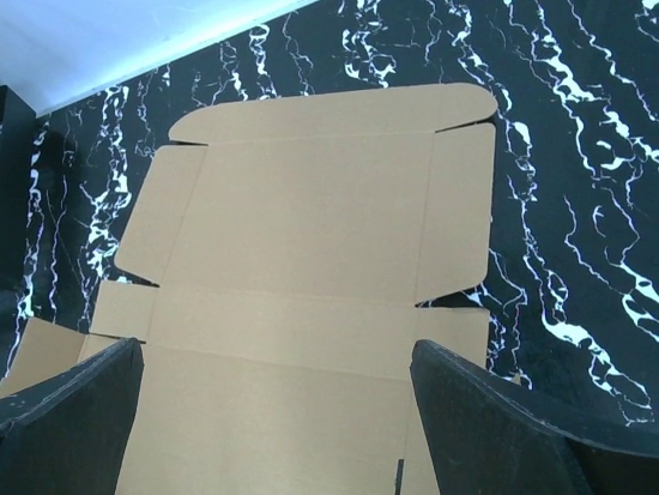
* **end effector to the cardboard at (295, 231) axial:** 258 millimeters
